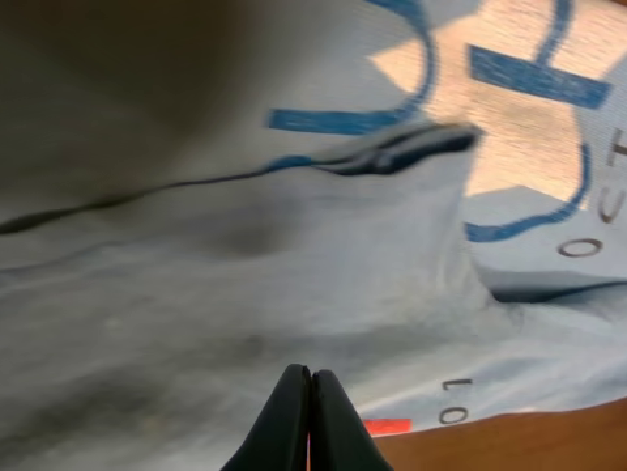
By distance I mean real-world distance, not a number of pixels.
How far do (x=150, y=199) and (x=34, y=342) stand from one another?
5.1 cm

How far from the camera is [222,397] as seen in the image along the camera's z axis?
0.453ft

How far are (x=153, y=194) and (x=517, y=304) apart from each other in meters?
0.133

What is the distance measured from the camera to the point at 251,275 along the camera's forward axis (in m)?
0.121

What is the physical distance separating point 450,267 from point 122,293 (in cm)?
9.9

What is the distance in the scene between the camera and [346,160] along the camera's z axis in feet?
0.356

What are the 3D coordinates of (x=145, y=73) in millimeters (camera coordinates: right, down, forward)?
(-35, -34, 88)

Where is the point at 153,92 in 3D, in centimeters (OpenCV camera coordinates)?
(-3.4, -3.1, 9.0)

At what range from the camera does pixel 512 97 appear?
113 millimetres

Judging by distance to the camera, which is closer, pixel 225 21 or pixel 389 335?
pixel 225 21

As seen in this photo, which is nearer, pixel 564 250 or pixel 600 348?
pixel 564 250

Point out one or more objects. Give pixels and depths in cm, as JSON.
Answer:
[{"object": "light-blue T-shirt", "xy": [220, 288], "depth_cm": 12.1}]

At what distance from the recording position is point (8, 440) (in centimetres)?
11.9

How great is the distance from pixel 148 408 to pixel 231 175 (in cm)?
8.0

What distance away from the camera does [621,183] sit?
0.140 metres

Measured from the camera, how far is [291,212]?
0.112 m

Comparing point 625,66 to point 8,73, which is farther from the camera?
point 625,66

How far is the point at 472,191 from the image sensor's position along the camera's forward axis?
0.406 ft
